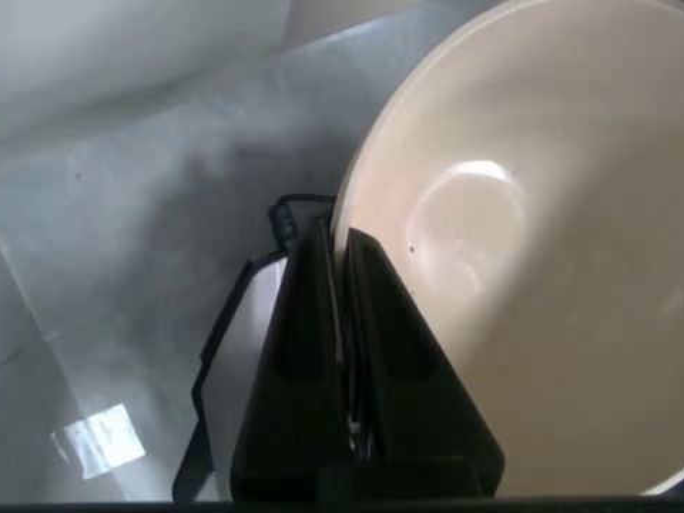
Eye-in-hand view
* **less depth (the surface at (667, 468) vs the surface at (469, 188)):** The surface at (667, 468).
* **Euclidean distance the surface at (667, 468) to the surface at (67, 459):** 748 millimetres.
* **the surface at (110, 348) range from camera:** 667 millimetres.
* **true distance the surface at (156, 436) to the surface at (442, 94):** 753 millimetres.
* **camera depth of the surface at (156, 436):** 724 millimetres.
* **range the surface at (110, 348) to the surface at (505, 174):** 657 millimetres.
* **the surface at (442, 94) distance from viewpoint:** 139 millimetres.
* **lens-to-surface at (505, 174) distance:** 180 millimetres.
